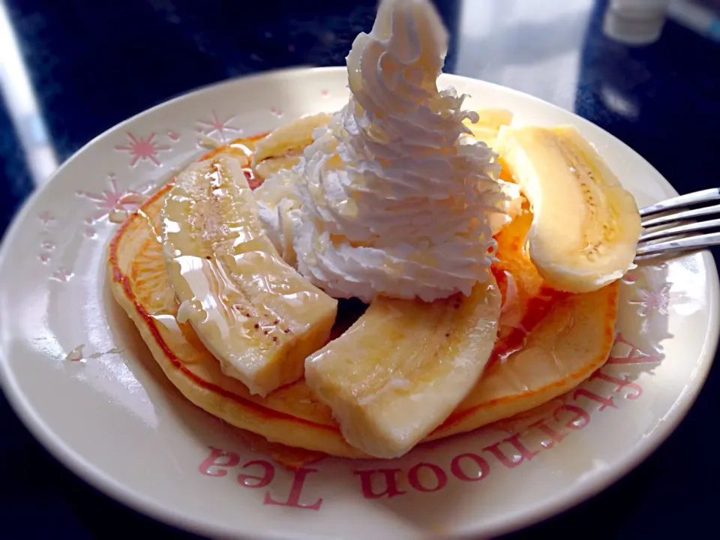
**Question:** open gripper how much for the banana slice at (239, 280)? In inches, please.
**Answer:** 1.3 in

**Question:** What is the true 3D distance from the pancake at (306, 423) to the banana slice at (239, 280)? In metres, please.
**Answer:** 0.048 m

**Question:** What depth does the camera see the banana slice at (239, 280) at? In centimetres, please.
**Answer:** 27.3 cm

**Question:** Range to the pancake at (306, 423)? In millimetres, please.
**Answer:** 250 mm

